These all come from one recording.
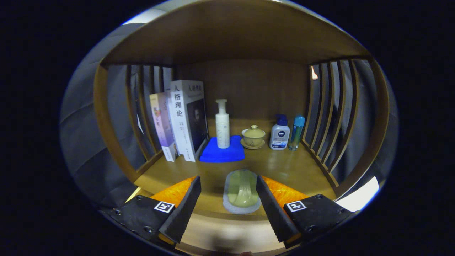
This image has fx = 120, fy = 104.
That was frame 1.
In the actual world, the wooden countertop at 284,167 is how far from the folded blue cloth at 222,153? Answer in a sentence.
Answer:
The distance from the wooden countertop at 284,167 to the folded blue cloth at 222,153 is 190 mm.
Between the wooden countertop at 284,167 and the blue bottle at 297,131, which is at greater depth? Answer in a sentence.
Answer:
Measured from the camera, the farther of the wooden countertop at 284,167 and the blue bottle at 297,131 is the blue bottle.
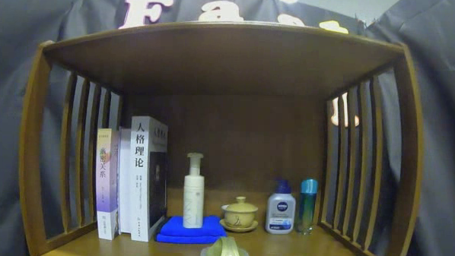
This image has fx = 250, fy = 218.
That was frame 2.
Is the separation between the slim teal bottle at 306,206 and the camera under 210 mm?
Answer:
No
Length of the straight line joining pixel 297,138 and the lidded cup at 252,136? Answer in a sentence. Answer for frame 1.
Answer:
The vector from pixel 297,138 to the lidded cup at 252,136 has a length of 155 mm.
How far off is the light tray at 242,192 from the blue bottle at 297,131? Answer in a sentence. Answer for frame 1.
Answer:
A straight line from the blue bottle at 297,131 to the light tray at 242,192 would be 287 mm long.
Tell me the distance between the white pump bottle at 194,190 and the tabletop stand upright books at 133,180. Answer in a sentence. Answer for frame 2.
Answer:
In the real scene, the white pump bottle at 194,190 and the tabletop stand upright books at 133,180 are separated by 133 mm, point to point.
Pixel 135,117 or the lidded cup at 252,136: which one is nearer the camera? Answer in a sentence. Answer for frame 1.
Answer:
Looking at pixel 135,117 and the lidded cup at 252,136, the camera sits closer to pixel 135,117.
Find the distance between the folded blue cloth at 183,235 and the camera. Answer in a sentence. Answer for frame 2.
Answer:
From the lens, the folded blue cloth at 183,235 is about 420 mm away.
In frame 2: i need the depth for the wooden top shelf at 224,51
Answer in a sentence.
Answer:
The camera is separated from the wooden top shelf at 224,51 by 381 mm.
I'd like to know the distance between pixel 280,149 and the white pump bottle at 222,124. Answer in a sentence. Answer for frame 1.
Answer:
The actual distance between pixel 280,149 and the white pump bottle at 222,124 is close to 221 mm.
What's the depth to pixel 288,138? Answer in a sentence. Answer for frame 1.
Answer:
The distance between the camera and pixel 288,138 comes out to 381 mm.
